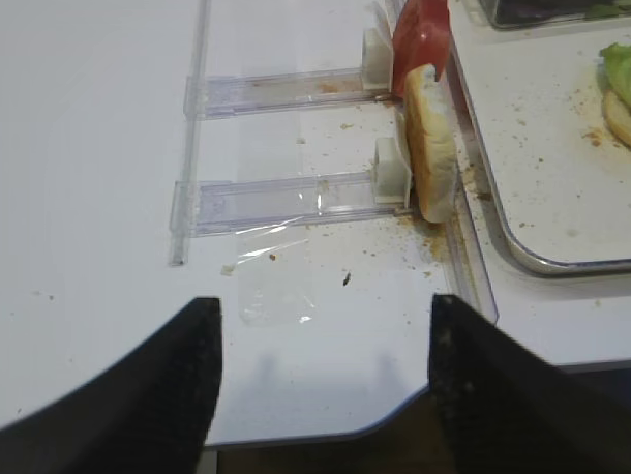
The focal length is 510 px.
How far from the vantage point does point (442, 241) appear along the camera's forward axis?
0.310 meters

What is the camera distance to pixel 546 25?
1.304 ft

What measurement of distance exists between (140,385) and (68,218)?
294 millimetres

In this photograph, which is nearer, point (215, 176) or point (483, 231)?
point (483, 231)

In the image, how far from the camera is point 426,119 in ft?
0.819

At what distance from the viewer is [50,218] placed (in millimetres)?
339

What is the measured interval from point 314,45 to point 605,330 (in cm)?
29.2

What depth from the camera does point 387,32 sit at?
347mm

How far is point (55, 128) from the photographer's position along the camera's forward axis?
0.381 m

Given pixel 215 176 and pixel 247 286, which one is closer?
pixel 247 286

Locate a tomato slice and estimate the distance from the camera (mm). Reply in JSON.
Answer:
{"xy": [419, 36], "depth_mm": 320}

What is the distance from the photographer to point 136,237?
32.7 cm

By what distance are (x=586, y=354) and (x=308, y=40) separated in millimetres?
304

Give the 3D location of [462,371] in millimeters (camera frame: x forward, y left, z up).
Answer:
(96, -27, -25)

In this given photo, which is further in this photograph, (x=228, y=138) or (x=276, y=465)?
(x=228, y=138)

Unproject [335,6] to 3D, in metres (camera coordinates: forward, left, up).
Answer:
(0.435, -0.018, 0.200)

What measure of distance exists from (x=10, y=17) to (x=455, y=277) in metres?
0.451

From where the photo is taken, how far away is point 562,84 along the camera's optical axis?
36.4cm
